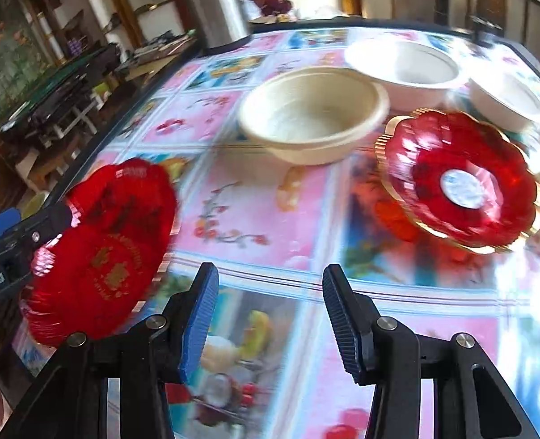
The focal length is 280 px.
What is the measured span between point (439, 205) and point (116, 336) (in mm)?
238

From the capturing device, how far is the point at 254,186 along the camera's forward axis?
10.32 inches

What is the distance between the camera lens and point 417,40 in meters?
0.408

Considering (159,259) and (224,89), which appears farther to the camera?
(224,89)

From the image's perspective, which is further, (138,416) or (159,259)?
(159,259)

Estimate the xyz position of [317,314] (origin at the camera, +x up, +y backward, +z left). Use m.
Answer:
(-0.066, -0.181, -0.032)

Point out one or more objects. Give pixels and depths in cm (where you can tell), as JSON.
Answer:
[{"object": "smaller white bowl", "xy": [504, 96]}, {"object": "large cream bowl", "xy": [312, 114], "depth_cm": 30.6}, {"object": "red plate", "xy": [107, 253], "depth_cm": 25.1}, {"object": "bare patterned tablecloth", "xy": [263, 226], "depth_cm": 23.4}]

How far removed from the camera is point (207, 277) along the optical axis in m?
0.106

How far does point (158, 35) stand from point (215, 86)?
9.083 ft

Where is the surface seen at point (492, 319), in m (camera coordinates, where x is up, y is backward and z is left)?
(-0.075, -0.141, -0.159)

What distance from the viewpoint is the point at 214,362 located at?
17.4 cm

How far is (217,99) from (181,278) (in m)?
0.287

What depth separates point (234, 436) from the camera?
5.50 inches

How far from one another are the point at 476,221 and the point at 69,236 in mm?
407

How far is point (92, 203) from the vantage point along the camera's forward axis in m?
0.278

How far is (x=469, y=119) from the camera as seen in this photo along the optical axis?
0.709 ft

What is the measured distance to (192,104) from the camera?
1.300ft

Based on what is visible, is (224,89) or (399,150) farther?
(224,89)
